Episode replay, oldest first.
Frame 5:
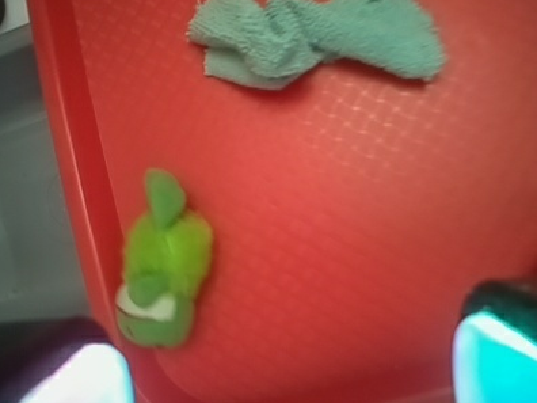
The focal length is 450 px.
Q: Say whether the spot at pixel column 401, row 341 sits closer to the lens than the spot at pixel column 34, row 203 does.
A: yes
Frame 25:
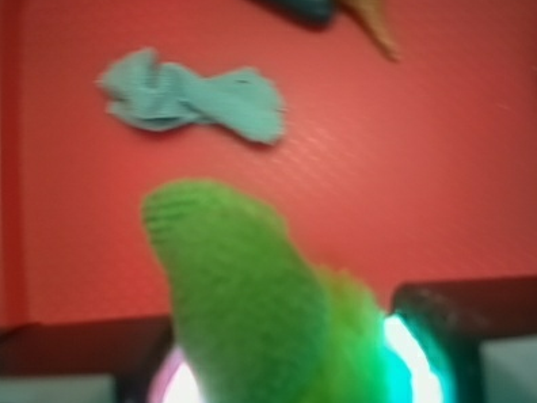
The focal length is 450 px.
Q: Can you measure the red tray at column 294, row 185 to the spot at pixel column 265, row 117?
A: 1.8 inches
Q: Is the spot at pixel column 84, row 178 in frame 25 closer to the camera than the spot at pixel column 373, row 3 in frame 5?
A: no
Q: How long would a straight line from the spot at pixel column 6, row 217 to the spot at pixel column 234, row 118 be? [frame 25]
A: 5.8 inches
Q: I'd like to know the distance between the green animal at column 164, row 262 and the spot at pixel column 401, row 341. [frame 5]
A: 4.2 inches
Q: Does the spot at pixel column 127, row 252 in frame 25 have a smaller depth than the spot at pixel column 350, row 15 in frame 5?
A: no
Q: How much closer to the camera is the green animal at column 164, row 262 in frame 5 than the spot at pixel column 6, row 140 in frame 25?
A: 3.5 inches
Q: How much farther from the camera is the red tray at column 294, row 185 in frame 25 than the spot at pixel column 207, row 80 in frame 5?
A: 2.4 inches
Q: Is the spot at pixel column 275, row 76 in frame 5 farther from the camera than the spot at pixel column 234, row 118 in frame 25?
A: no
